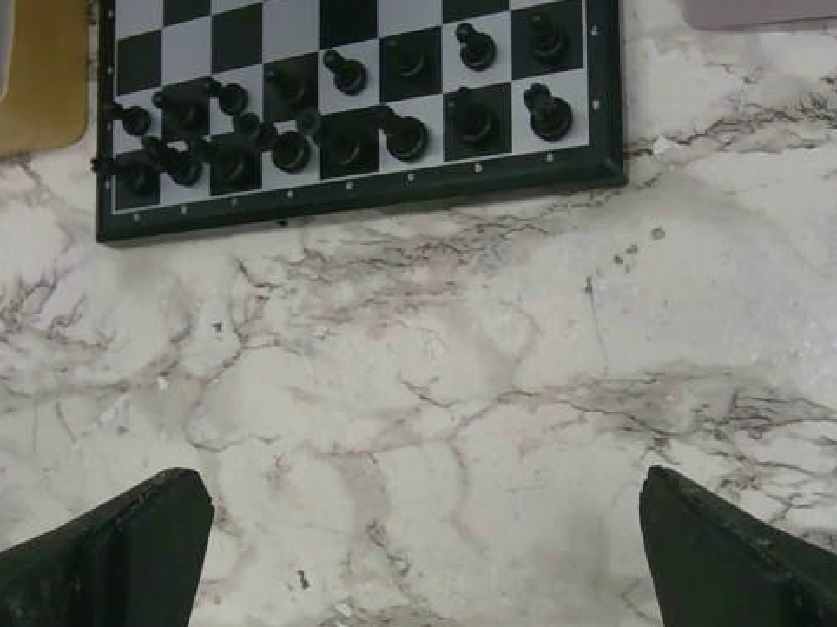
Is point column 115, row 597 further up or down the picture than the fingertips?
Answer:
down
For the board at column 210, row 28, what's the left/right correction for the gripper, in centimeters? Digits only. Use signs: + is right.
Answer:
-11.5
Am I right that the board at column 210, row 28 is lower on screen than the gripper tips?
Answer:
no
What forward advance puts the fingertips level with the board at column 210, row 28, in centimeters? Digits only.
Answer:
30.7
